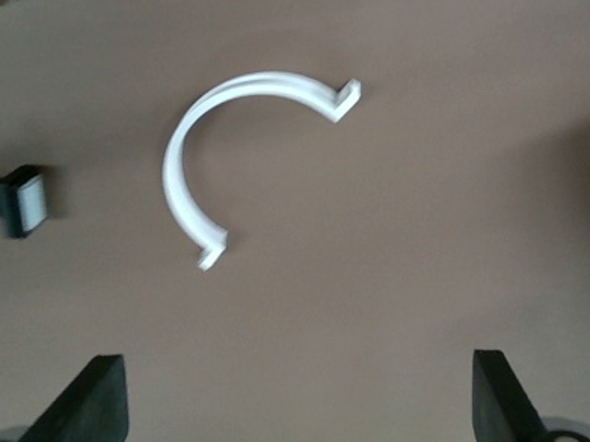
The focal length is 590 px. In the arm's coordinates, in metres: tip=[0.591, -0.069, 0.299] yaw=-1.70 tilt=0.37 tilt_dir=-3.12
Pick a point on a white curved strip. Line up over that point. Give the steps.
White curved strip: at (293, 86)
Where the gripper would land: (299, 48)
Error right in the picture ~ -0.006 m
Error up in the picture ~ -0.026 m
Picture right, in the arm's axes = (cos(yaw), sin(yaw)) = (cos(-1.70), sin(-1.70)) = (-0.129, -0.992)
Picture up, in the arm's axes = (-sin(yaw), cos(yaw)) = (0.992, -0.129)
Move = error right * picture right + error up * picture up = -0.006 * (-0.129, -0.992) + (-0.026) * (0.992, -0.129) = (-0.025, 0.009) m
Goal = tip + move = (0.591, -0.069) + (-0.025, 0.009) = (0.566, -0.060) m
Length of the move = sqrt((-0.025)**2 + 0.009**2) = 0.027 m
Lined up already (within 0.02 m)? 0.027 >= 0.02, so no
